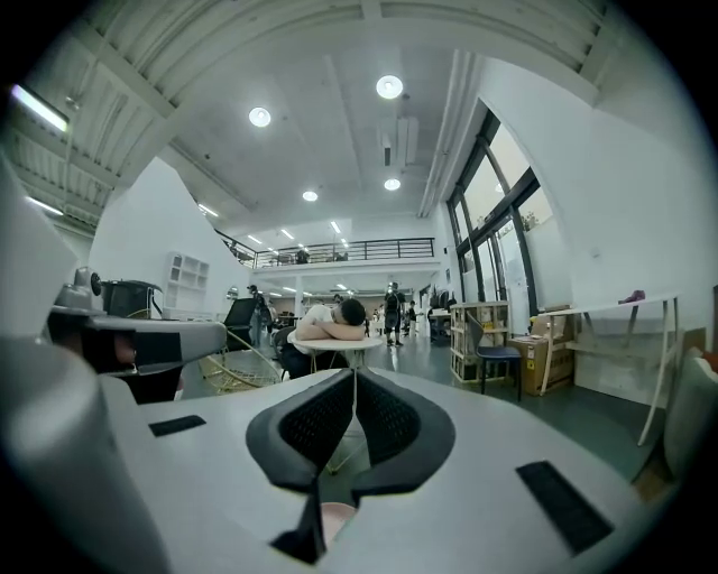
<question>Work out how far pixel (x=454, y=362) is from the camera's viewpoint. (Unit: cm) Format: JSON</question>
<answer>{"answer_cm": 184.4}</answer>
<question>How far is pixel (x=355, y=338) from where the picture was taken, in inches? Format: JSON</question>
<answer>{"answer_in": 35.0}</answer>
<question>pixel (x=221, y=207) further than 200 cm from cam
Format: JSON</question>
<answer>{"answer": true}</answer>
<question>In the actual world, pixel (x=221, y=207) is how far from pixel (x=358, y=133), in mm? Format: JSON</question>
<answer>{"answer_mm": 6282}</answer>
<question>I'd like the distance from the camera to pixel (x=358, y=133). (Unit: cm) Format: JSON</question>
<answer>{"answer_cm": 356.1}</answer>
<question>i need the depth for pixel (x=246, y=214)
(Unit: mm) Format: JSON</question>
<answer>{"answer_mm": 6462}</answer>
